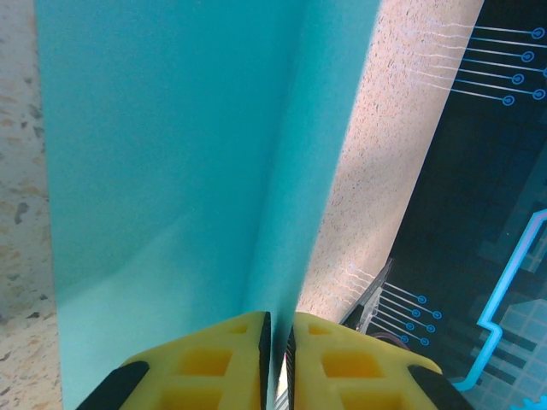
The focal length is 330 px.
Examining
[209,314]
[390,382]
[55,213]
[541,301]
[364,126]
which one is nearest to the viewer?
[390,382]

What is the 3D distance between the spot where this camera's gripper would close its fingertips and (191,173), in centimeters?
5.8

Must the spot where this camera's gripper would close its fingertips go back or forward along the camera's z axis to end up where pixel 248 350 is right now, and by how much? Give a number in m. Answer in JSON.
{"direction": "back", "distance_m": 0.026}

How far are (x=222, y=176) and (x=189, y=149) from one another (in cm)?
2.2

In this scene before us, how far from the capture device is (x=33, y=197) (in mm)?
74

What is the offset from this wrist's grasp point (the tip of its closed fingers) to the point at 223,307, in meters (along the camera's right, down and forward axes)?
(-0.027, 0.018, 0.075)

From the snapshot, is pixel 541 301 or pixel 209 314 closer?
pixel 209 314

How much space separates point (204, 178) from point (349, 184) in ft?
0.569

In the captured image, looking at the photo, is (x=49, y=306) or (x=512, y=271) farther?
(x=512, y=271)

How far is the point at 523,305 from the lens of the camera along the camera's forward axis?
62.1cm

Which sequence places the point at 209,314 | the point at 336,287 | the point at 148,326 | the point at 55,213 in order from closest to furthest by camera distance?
the point at 55,213 < the point at 148,326 < the point at 209,314 < the point at 336,287

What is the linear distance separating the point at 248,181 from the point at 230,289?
0.189ft

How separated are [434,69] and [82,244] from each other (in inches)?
16.71

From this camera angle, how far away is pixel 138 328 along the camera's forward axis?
0.119 m

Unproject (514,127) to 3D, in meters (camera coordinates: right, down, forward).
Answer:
(0.427, -0.136, 0.581)

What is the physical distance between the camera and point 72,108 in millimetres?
74

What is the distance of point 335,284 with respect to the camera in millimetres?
359

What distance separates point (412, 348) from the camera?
0.735 m

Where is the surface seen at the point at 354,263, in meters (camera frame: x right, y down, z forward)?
(0.098, 0.071, 0.403)

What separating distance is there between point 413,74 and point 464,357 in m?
0.643

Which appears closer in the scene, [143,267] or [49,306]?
[49,306]

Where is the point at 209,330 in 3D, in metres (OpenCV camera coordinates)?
(-0.015, 0.029, 0.076)

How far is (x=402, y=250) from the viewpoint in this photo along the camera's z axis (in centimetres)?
71.0

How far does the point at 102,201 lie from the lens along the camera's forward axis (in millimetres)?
89

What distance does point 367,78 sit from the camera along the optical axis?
0.728 feet

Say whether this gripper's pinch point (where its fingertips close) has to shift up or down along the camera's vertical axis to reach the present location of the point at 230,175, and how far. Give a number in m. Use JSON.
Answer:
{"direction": "up", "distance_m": 0.046}
